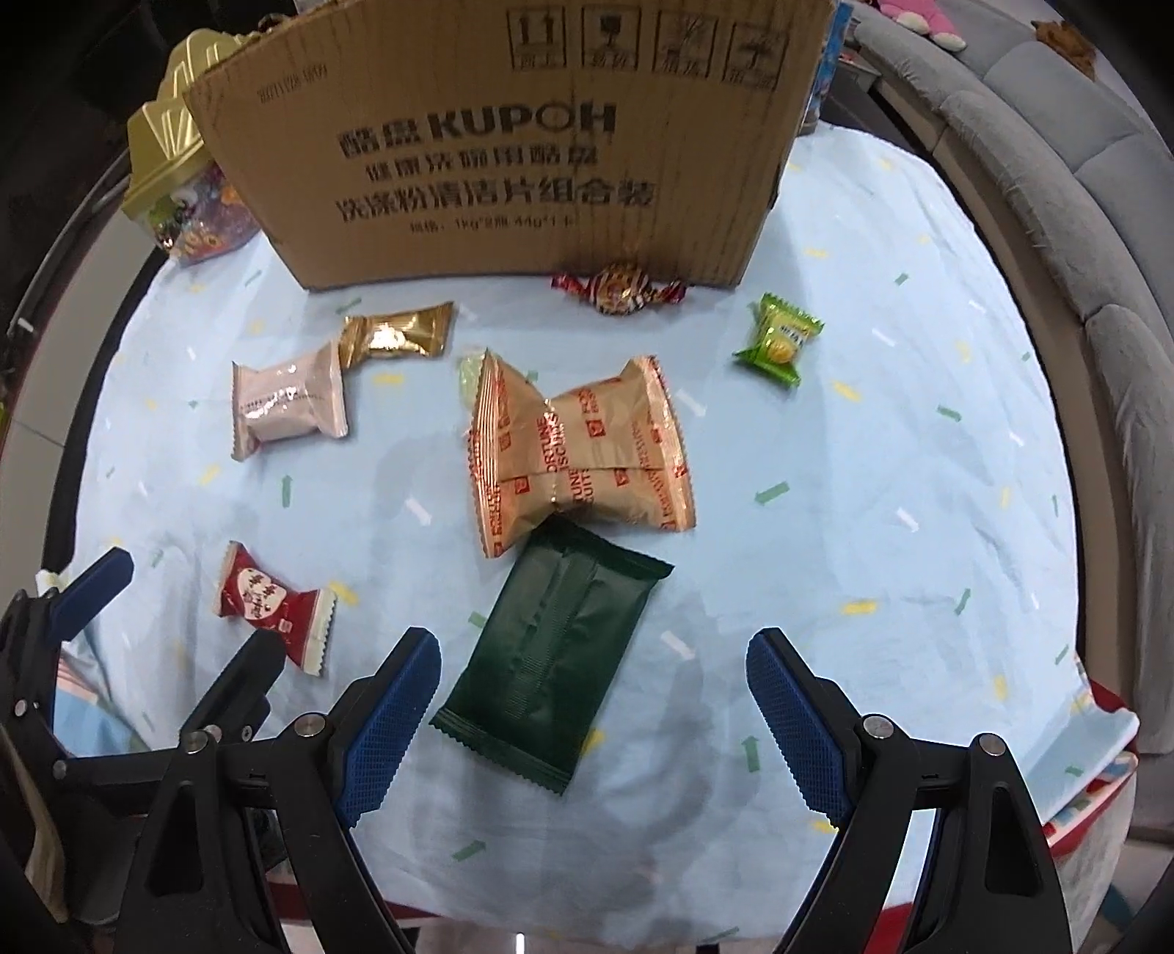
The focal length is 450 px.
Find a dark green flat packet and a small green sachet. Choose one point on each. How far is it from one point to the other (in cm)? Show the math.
Dark green flat packet: pixel (549, 654), depth ≈ 14.7 cm
Small green sachet: pixel (778, 338), depth ≈ 17.1 cm
Difference in the image plane ≈ 15.2 cm
Depth difference = 17.1 - 14.7 = 2.4 cm
Straight-line distance = sqrt(difference in the image plane^2 + depth difference^2) = sqrt(15.2^2 + 2.4^2) = 15.4 cm
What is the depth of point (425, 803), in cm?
13.9
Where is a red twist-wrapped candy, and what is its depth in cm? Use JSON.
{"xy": [620, 290], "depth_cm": 17.7}
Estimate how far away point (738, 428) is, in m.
0.18
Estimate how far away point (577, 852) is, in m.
0.13
